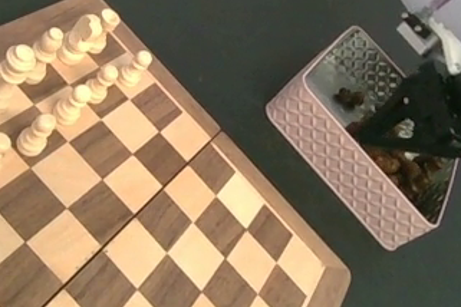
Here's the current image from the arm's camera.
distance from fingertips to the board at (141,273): 22.9 cm
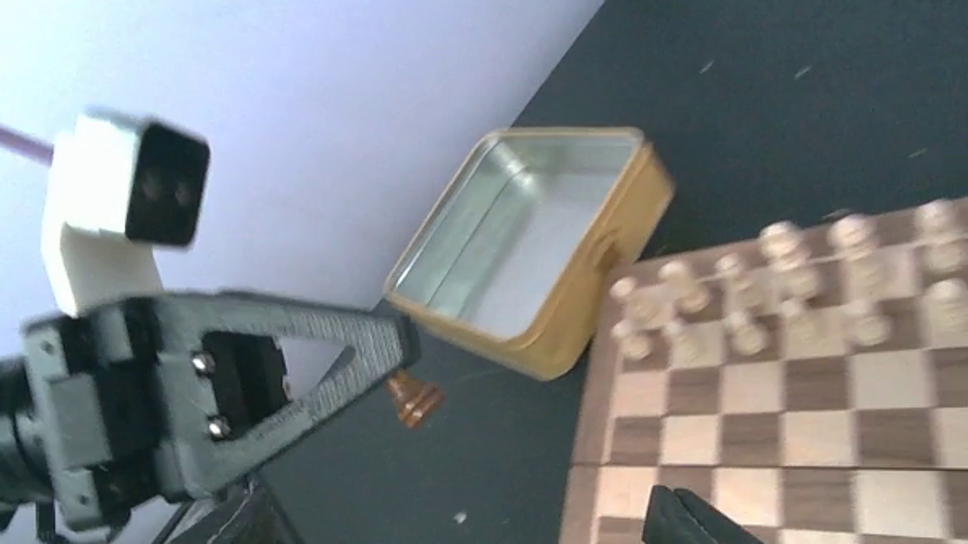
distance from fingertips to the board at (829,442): 26.9 cm
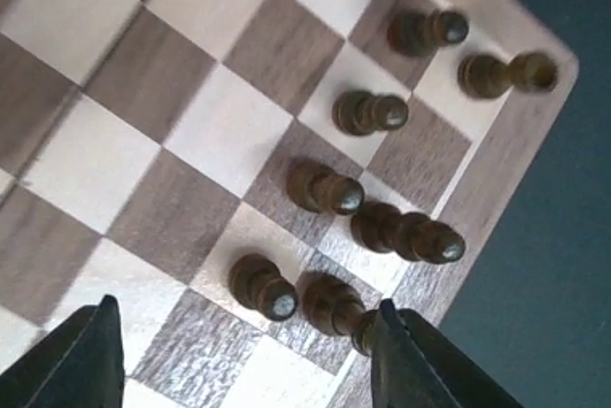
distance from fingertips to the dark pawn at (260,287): 8.1 cm
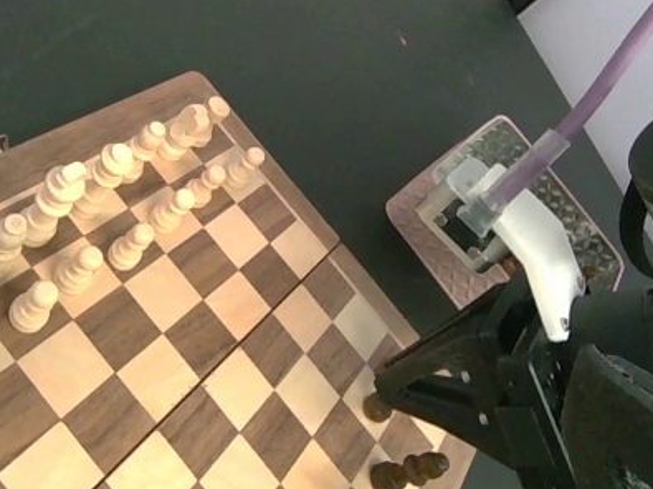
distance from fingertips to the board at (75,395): 19.7 cm
